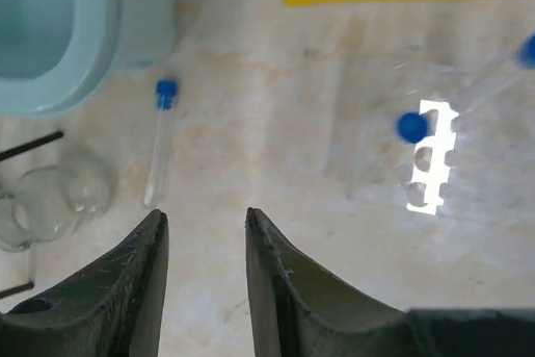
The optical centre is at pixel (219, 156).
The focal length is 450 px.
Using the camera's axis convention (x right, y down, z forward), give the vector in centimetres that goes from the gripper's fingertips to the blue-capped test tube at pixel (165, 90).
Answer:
[-3.0, -6.1, 13.1]
